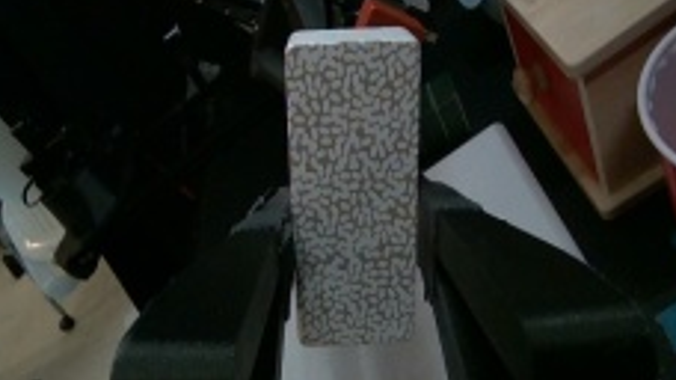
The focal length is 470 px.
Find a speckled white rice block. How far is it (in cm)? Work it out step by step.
Position in the image: (351, 93)
Endpoints: (292, 187), (416, 187)
Size in pixels = 416 − 292 = 124 px
Actual size ≈ 3.4 cm
Distance from the camera = focal length × actual size ÷ size in pixels = 470 × 3.4 ÷ 124 = 12.9 cm
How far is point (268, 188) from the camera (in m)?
0.572
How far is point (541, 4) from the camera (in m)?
0.288
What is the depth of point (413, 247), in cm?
13.0
